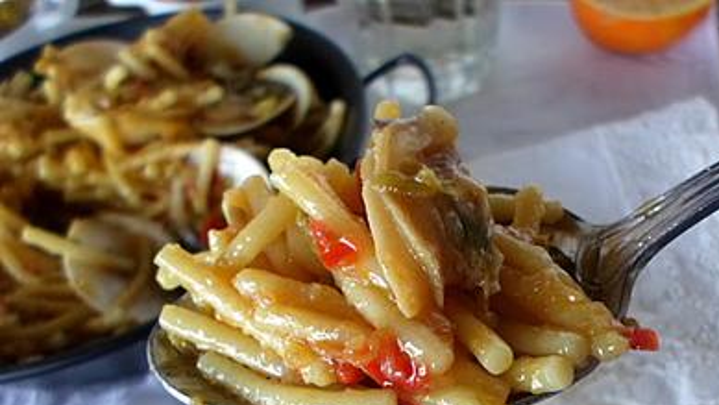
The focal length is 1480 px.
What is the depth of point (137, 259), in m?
0.411
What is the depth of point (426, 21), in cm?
47.3
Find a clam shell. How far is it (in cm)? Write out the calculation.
Pixel: (250, 121)
Endpoints: (198, 130), (311, 84)
Apparent size = sqrt((311 - 198)^2 + (130 - 84)^2) = 122 px
True size: about 3.6 cm
Depth = focal length * true size / apparent size = 1480 * 3.6 / 122 = 43.7 cm
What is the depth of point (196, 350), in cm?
32.5
